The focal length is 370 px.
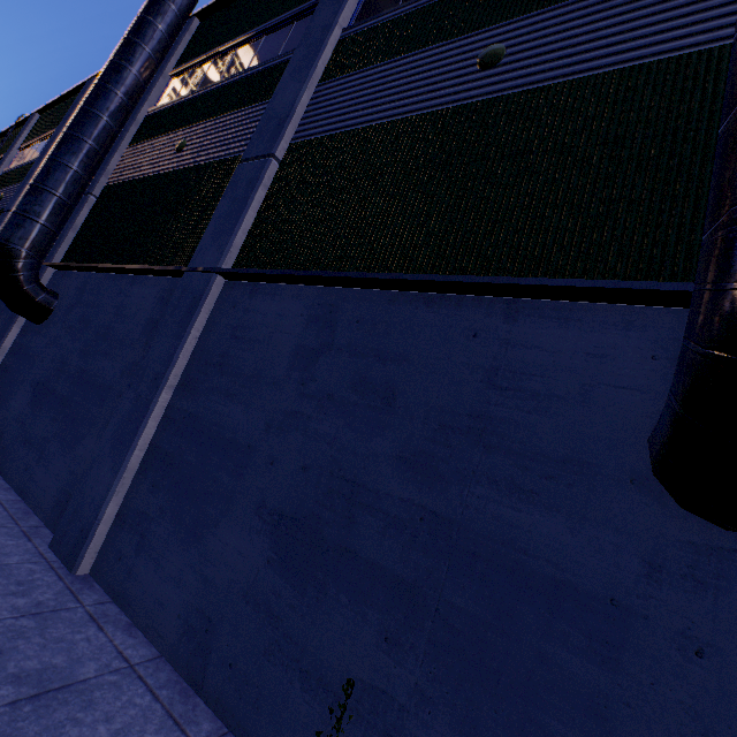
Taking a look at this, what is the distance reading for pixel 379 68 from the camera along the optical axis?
21.4ft

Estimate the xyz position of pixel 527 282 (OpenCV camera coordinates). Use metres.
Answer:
(1.52, -0.82, 3.52)

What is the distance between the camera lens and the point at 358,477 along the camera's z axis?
12.8 ft

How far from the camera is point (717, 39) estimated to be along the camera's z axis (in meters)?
3.78

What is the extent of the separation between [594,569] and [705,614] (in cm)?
63

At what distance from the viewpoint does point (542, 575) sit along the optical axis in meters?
2.88

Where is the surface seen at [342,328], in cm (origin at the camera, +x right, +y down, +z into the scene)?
(-33, -51, 476)

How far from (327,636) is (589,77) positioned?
22.1ft

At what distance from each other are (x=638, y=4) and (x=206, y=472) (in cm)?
793

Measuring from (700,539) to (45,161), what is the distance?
46.2 feet

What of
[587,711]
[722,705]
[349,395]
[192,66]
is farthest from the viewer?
[192,66]

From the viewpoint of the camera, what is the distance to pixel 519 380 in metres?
3.49

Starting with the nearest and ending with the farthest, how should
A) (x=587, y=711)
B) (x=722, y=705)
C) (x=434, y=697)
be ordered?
(x=722, y=705), (x=587, y=711), (x=434, y=697)

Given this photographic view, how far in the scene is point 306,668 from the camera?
3465 mm

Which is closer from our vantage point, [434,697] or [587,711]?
[587,711]

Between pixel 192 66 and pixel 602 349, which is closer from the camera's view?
pixel 602 349

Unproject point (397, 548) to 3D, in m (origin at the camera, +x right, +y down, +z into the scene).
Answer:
(0.28, 1.70, 3.47)

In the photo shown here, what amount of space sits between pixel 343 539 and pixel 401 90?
6698 mm

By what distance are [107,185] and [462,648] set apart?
14.3 meters

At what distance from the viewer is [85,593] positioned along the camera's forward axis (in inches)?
193

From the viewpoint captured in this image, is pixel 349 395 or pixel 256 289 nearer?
pixel 349 395

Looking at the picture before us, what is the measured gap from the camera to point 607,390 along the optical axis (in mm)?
3125

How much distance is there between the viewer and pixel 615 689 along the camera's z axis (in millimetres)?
2482
